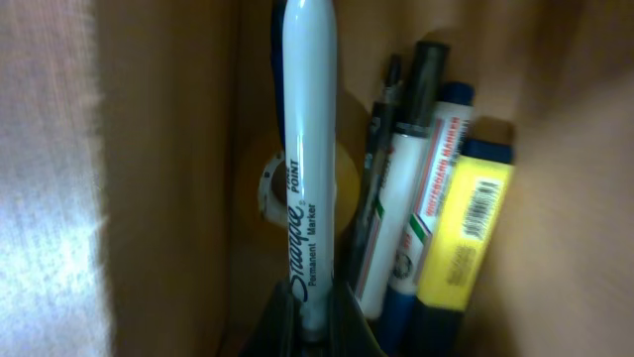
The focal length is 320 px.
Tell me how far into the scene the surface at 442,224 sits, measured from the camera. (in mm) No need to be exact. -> ~149mm
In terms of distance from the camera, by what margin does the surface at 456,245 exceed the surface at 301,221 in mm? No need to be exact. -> ~72mm
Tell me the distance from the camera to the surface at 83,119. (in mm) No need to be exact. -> ~148mm
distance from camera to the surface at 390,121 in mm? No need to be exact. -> ~142mm
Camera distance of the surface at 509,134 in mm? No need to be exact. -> ~149mm
